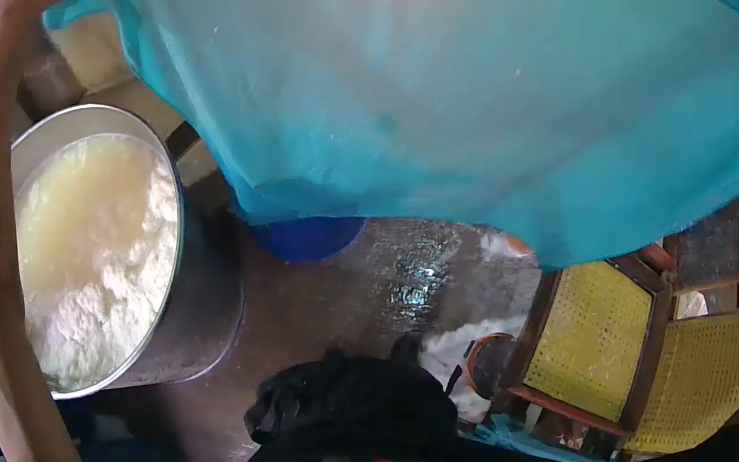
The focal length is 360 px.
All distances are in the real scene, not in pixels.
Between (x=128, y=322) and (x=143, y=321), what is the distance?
0.047m

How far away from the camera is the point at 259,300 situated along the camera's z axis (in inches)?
56.80

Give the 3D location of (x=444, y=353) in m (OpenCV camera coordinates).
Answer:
(0.329, 0.534, 1.483)

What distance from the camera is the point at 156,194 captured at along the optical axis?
0.822m

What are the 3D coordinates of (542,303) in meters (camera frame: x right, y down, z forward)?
(0.442, 0.192, 0.836)

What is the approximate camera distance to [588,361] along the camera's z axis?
0.844m

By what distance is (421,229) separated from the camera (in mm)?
1689

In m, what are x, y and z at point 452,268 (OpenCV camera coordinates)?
(0.376, 0.174, 1.611)

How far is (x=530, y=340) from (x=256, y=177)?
725 mm

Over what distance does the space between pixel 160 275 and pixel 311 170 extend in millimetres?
482

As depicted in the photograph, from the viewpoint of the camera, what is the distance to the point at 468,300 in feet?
5.231

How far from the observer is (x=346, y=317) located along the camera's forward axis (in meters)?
1.462

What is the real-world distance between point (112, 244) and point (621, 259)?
59.37 inches

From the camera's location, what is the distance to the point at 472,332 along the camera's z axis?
153.1 cm

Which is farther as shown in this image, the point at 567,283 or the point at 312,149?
the point at 567,283

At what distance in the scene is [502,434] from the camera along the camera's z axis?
2.231ft

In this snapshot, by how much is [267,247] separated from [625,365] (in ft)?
4.702

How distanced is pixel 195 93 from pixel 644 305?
133.1 cm

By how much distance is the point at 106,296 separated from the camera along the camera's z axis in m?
0.719
